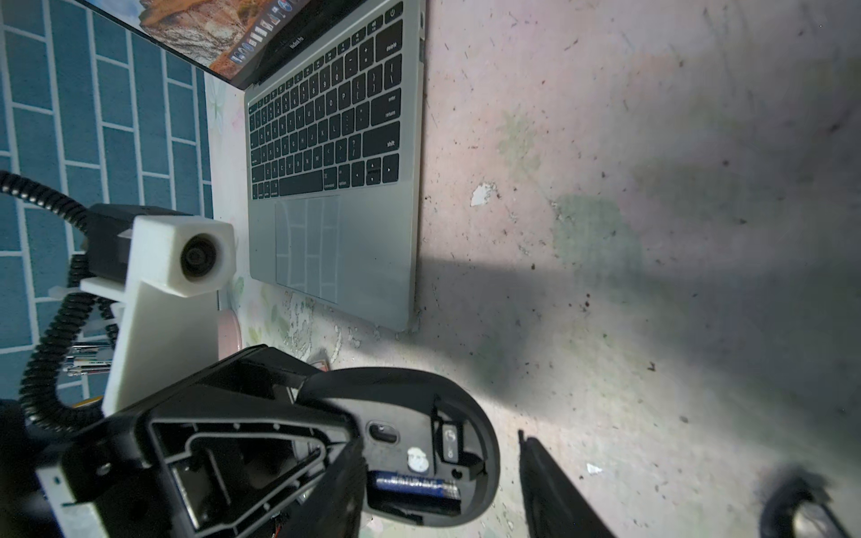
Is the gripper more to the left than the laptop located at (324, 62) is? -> no
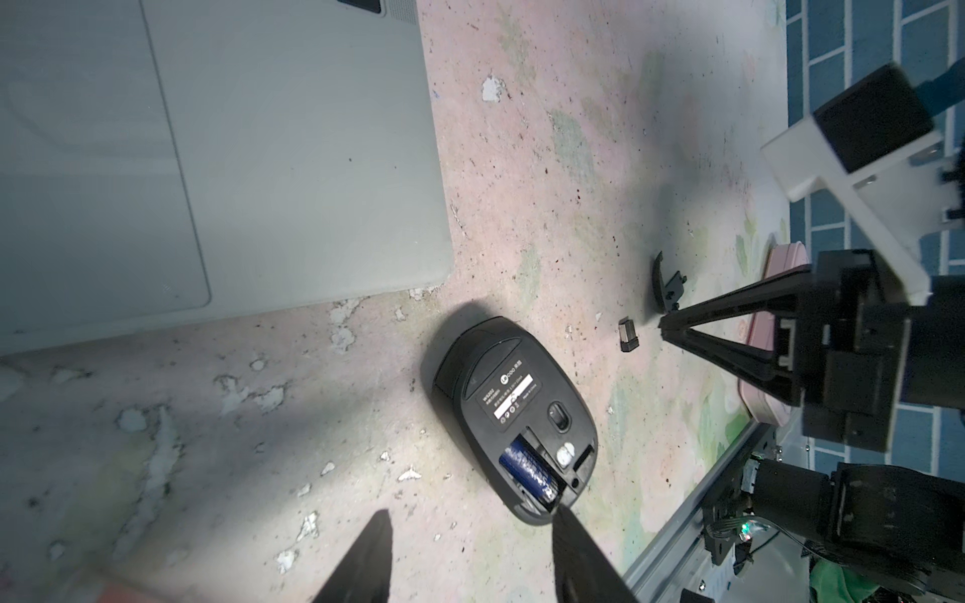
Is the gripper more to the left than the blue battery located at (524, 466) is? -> yes
